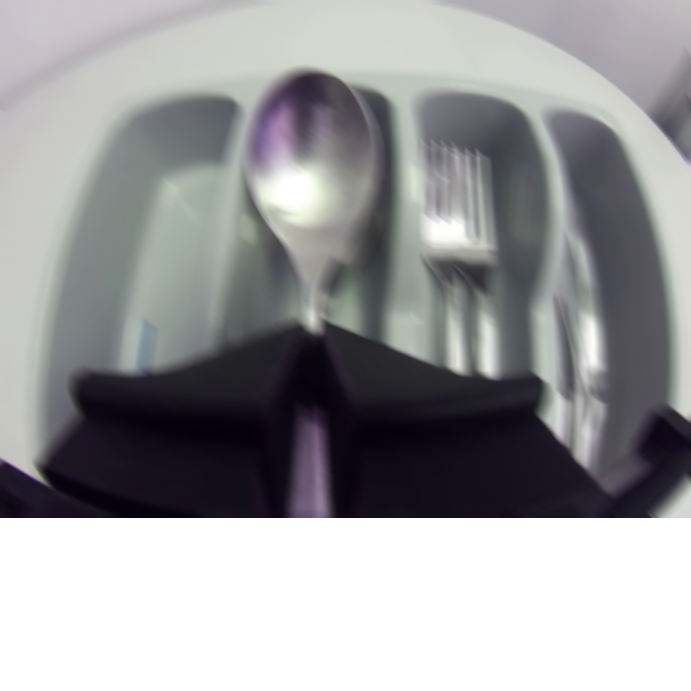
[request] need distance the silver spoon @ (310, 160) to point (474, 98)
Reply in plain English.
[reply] A string stretched from the silver spoon @ (310, 160) to point (474, 98) would measure 0.085 metres.
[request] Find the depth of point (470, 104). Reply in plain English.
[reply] The range from the camera to point (470, 104) is 0.129 metres.
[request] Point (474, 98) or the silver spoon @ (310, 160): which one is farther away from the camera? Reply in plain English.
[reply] When point (474, 98) and the silver spoon @ (310, 160) are compared by camera distance, the farther is point (474, 98).
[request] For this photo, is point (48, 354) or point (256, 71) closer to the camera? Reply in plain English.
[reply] Between point (48, 354) and point (256, 71), the one closer to the camera is point (48, 354).
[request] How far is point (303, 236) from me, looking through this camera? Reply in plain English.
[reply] From the lens, point (303, 236) is about 0.100 metres away.
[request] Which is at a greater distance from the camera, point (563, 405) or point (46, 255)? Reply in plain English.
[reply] Of the pair point (563, 405) and point (46, 255), the one farther out is point (46, 255).
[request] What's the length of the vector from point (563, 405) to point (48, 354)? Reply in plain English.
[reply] The distance separating point (563, 405) and point (48, 354) is roughly 0.230 metres.
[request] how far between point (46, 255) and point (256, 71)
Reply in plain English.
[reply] Point (256, 71) lies at a distance from point (46, 255) of about 0.218 metres.
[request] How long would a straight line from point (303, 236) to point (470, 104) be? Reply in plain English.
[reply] The vector from point (303, 236) to point (470, 104) has a length of 0.099 metres.
